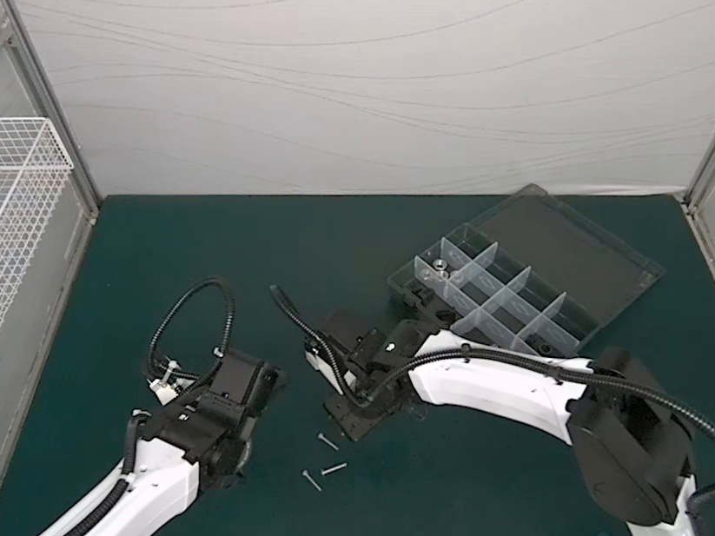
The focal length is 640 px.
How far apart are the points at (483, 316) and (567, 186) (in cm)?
37.7
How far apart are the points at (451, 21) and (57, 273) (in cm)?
82.9
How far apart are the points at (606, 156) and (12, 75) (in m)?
1.06
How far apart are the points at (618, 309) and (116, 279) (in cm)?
86.8
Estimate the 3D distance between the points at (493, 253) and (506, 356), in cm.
53.2
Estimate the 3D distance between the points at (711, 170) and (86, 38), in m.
1.14
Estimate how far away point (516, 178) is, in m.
1.27
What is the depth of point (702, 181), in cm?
123.5
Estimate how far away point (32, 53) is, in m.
1.01
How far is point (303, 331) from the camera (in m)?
0.72
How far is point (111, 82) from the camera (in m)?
1.06
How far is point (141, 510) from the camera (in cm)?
51.2
